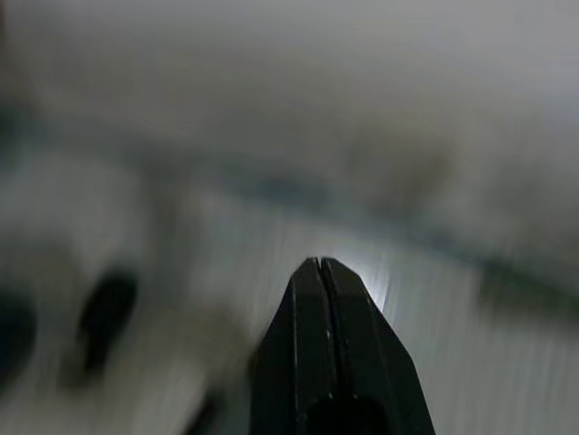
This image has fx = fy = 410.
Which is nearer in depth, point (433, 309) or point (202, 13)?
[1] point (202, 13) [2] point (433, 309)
1
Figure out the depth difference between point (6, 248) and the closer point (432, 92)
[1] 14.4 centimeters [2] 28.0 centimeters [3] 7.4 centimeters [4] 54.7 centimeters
4
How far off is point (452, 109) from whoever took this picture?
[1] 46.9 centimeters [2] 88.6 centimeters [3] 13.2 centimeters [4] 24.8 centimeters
4
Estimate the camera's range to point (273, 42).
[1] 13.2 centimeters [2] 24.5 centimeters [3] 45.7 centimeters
2
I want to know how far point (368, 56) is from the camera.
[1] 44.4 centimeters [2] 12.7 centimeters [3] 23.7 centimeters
3
